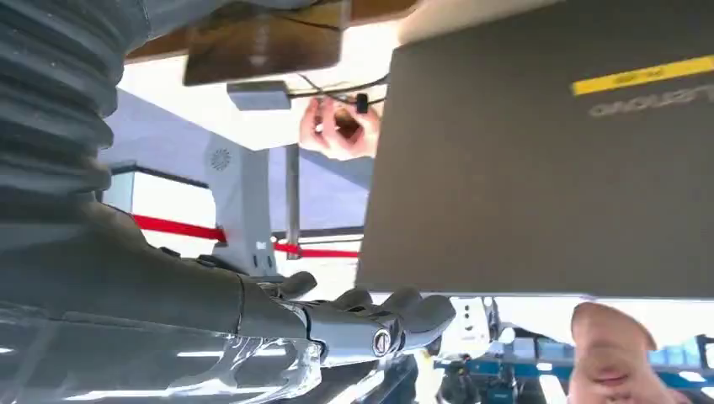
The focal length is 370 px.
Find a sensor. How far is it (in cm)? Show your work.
Pixel: (256, 93)
Opposite edges: (229, 96), (287, 95)
Span in the image = √((287 − 229)² + (96 − 95)²) = 58 px
Physical span ≈ 6.7 cm
Depth = focal length × physical span / span in the image = 370 × 6.7 / 58 = 42.7 cm
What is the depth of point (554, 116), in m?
0.24
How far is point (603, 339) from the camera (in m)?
0.63
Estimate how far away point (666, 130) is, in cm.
20.7
